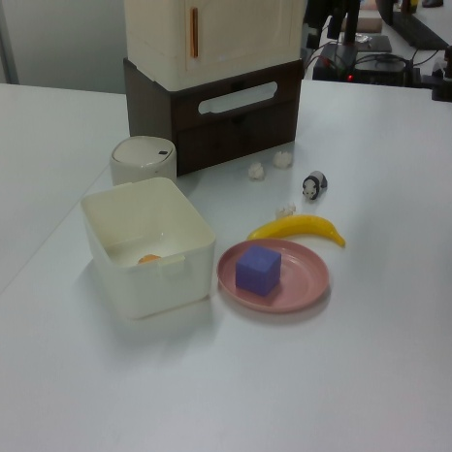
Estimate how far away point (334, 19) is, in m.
1.090
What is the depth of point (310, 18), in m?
1.001
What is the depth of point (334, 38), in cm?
110.4
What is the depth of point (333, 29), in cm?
109.9
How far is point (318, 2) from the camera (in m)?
0.982
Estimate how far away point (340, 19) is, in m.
1.083
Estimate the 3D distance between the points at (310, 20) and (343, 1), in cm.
9.5
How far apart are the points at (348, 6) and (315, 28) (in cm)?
12.1
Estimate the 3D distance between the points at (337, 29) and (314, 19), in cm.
12.0
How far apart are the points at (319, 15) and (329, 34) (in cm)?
12.8
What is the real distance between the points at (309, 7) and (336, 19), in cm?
12.1
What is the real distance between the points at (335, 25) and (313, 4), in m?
0.127
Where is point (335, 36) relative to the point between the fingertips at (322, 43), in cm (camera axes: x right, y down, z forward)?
3.1, -2.0, 2.4
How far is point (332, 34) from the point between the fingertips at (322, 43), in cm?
4.4
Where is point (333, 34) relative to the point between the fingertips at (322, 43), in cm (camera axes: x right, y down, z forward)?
2.7, -2.4, 2.5
